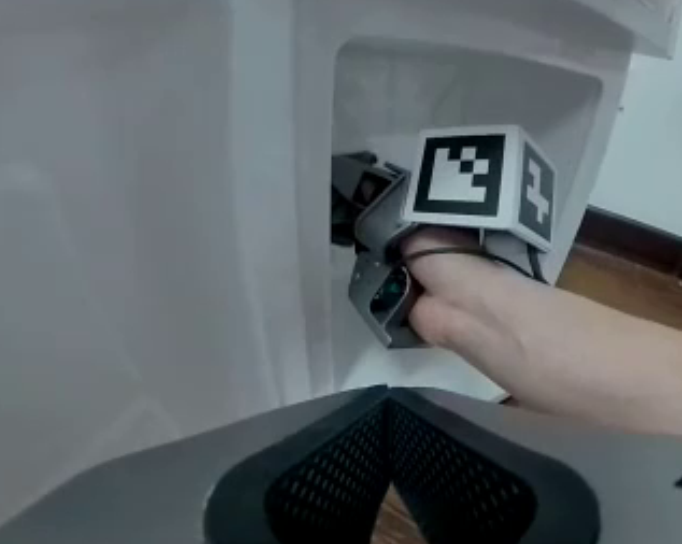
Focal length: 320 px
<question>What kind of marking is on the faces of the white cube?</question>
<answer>The cube has black and white square fiducial-style markers on its faces.</answer>
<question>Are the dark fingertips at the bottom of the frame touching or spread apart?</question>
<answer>Touching at their far ends</answer>
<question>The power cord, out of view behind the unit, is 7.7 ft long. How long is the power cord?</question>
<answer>7.7 ft</answer>
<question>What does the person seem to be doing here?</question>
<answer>They seem to be using a hand-held gripper device to reach into a recess in a white surface.</answer>
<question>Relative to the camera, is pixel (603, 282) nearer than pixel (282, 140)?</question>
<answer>no</answer>
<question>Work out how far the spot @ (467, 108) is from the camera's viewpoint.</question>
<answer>0.337 m, roughly.</answer>
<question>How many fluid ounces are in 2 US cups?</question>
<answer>There are 16 US fluid ounces in 2 US cups.</answer>
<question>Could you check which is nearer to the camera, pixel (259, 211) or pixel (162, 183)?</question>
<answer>It's pixel (162, 183).</answer>
